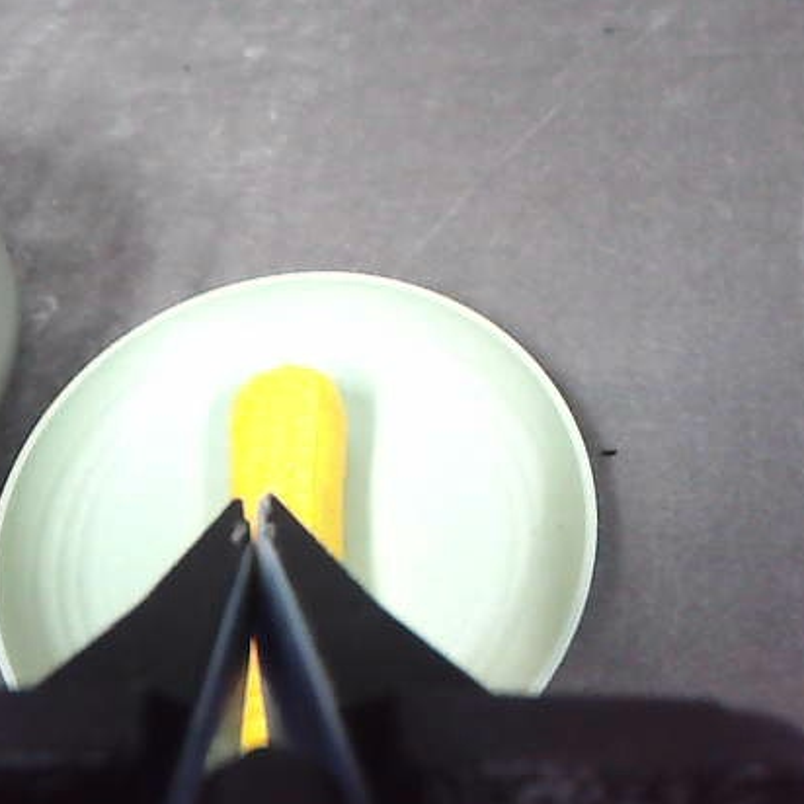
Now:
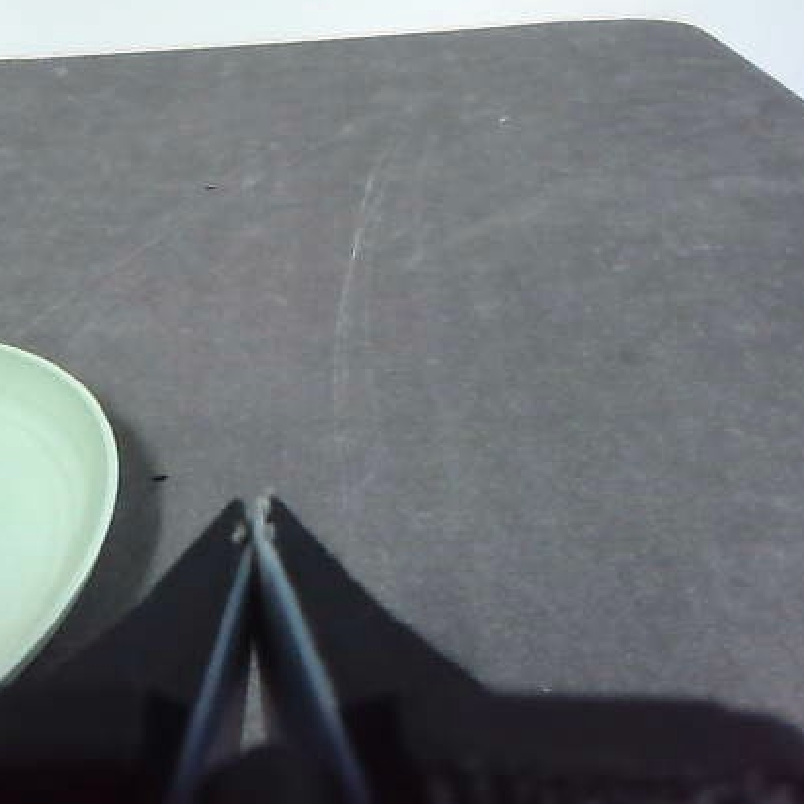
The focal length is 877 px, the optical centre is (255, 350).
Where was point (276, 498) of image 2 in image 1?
[749, 494]
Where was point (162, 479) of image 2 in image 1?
[612, 454]
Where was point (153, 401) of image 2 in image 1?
[585, 348]
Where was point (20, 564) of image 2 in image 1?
[482, 547]
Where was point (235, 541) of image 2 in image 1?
on the gripper
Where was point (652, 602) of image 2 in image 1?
out of view
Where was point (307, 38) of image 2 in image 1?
out of view
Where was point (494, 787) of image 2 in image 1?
on the gripper
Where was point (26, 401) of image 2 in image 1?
[459, 355]
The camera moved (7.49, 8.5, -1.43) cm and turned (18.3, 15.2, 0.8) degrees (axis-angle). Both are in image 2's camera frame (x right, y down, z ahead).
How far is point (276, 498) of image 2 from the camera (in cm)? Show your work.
Match in image 1: (749, 494)
Lens distortion: small
Corrected for the turn = (749, 494) rotated by (-18.3, -15.2, -0.8) degrees = (513, 770)
Parallax in y = 770 - 498 = 272 px
Pixels from centre = 770 - 350 = 420 px
Depth = (focal length · move down - pixels from centre · move ahead) / parallax = (877 · 8.5 - 420 · (-1.43)) / 272 = (7454.5 - (-600.6)) / 272 = 8055.1 / 272 = 29.6 cm
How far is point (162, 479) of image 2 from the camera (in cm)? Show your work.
Match in image 1: (612, 454)
Lens distortion: small
Corrected for the turn = (612, 454) rotated by (-18.3, -15.2, -0.8) degrees = (383, 739)
Parallax in y = 739 - 479 = 260 px
Pixels from centre = 739 - 350 = 389 px
Depth = (focal length · move down - pixels from centre · move ahead) / parallax = (877 · 8.5 - 389 · (-1.43)) / 260 = (7454.5 - (-556.27)) / 260 = 8010.77 / 260 = 30.8 cm
